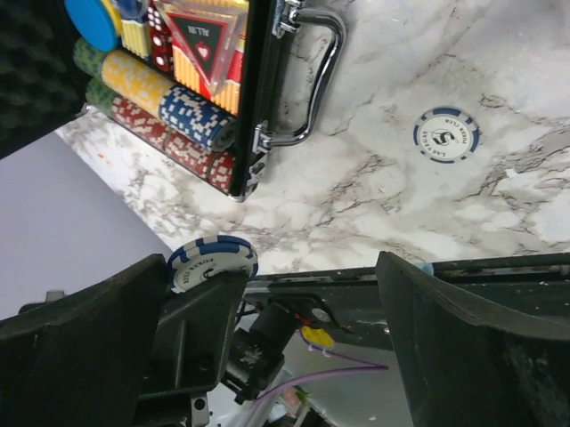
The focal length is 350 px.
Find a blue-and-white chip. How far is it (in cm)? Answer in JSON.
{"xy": [446, 133], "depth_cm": 22.5}
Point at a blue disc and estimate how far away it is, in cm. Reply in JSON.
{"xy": [90, 17], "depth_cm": 28.0}
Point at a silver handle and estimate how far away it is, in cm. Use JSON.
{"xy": [323, 17], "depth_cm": 19.9}
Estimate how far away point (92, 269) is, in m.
0.66
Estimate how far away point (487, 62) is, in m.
0.19
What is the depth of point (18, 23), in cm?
29.1
